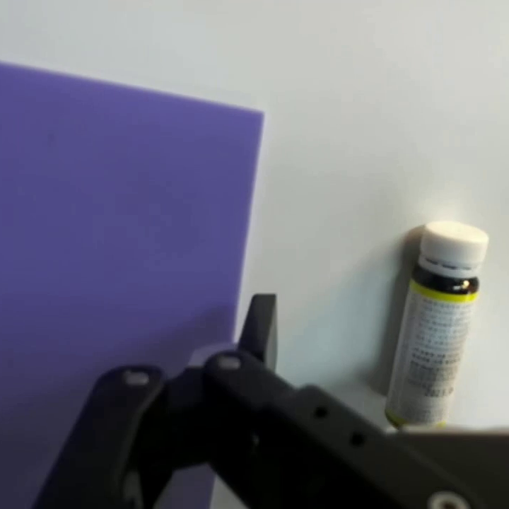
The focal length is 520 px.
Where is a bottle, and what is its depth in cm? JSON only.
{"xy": [442, 290], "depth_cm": 18.2}
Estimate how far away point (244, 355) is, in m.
0.12
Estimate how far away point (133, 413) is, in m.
0.10
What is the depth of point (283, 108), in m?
0.16
